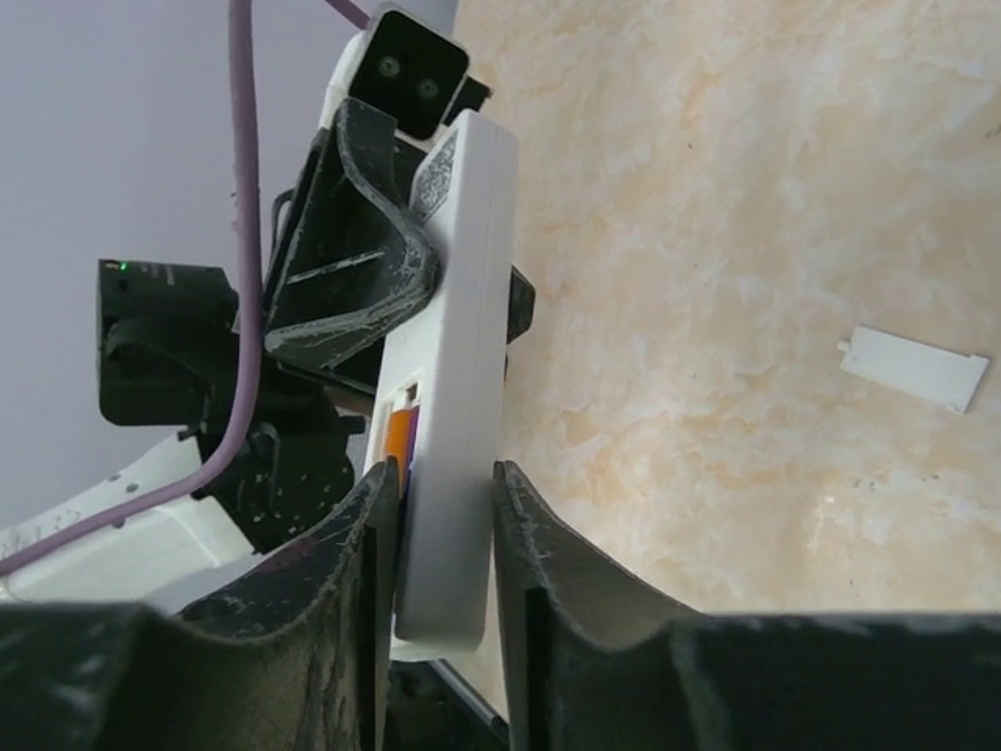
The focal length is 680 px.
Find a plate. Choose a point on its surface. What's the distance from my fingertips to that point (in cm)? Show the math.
Where the fingertips would meet: at (446, 473), depth: about 14.9 cm
Plate: at (915, 368), depth: about 32.3 cm
Ahead = object depth - fingertip depth = 32.3 - 14.9 = 17.4 cm
Right of the fingertips: about 22.1 cm
Down from the fingertips: about -2.6 cm
Distance = sqrt(ahead^2 + right^2 + down^2) = sqrt(17.4^2 + 22.1^2 + (-2.6)^2) = 28.2 cm
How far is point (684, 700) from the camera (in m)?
0.04
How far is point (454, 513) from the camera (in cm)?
14.0
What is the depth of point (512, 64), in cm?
64.2
